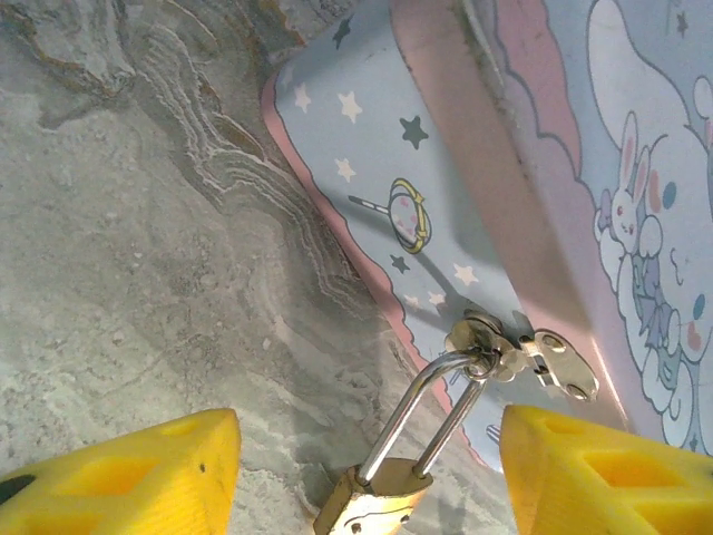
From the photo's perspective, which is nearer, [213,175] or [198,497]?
[198,497]

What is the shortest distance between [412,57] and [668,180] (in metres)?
0.07

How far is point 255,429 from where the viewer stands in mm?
123

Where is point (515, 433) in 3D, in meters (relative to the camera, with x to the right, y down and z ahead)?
(0.030, 0.032, 0.085)

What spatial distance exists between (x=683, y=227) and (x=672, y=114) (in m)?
0.03

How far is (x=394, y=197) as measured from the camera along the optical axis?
0.10m

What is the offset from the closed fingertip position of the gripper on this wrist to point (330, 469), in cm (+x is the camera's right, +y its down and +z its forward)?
(-1.1, 2.8, 4.4)

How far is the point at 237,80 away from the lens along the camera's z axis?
0.12m

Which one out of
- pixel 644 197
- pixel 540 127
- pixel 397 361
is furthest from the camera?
pixel 397 361

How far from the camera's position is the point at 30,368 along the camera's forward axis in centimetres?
9.3

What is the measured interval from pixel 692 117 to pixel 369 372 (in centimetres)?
11.3

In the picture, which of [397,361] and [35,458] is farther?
[397,361]

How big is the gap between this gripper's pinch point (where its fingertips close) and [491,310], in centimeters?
4.0

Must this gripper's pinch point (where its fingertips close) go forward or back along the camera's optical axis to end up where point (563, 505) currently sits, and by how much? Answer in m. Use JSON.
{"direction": "back", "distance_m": 0.027}

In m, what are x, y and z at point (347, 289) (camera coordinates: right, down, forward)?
(-0.005, 0.007, 0.139)

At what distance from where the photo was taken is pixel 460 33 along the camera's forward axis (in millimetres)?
67

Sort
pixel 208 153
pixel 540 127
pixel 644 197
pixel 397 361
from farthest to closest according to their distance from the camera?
pixel 397 361, pixel 208 153, pixel 644 197, pixel 540 127

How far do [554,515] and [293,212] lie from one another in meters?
0.10

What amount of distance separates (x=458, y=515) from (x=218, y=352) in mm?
122

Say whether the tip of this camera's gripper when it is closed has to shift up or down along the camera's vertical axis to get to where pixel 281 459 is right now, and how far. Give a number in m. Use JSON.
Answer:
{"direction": "down", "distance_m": 0.021}

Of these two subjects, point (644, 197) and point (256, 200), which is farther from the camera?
point (256, 200)

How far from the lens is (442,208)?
0.09 m

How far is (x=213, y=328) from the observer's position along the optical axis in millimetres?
115

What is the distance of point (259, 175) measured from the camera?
4.77 inches

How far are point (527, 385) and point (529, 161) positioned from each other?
0.209ft

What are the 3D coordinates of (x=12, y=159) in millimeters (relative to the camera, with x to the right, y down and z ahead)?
(-73, -23, 90)

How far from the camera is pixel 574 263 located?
0.08m
